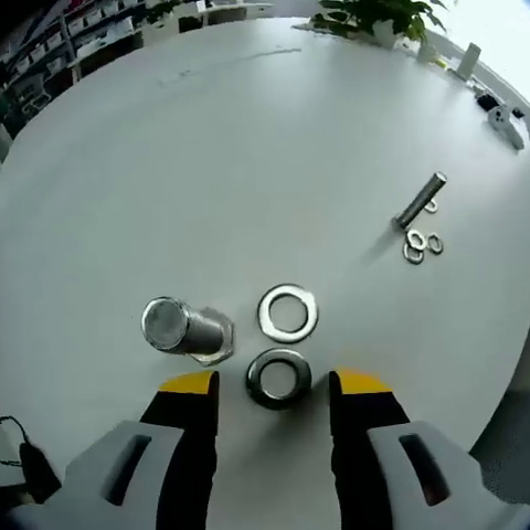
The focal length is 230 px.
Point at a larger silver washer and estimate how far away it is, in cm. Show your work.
Position in the image: (286, 289)
Opposite edges: (257, 313), (317, 313)
Span in the image = 317 - 257 = 60 px
Actual span ~ 3.6 cm
Depth = focal length * actual span / span in the image = 230 * 3.6 / 60 = 13.8 cm
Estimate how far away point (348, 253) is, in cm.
15.5
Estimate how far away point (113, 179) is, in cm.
18.0
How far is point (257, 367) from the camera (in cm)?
12.6
